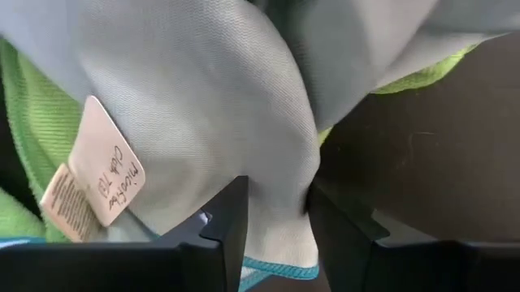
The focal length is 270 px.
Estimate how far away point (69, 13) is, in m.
0.092
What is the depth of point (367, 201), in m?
0.139
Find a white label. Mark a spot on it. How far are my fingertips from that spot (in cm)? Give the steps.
Where the fingertips would meet: at (284, 190), depth ≈ 10.9 cm
White label: at (67, 209), depth ≈ 10.3 cm
Forward = object depth − fingertip depth = 10.3 − 10.9 = -0.6 cm
Right of the fingertips ≈ -8.6 cm
Down from the fingertips ≈ 0.7 cm
Distance = √(forward² + right² + down²) = √((-0.6)² + (-8.6)² + 0.7²) = 8.6 cm
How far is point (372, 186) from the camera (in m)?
0.139
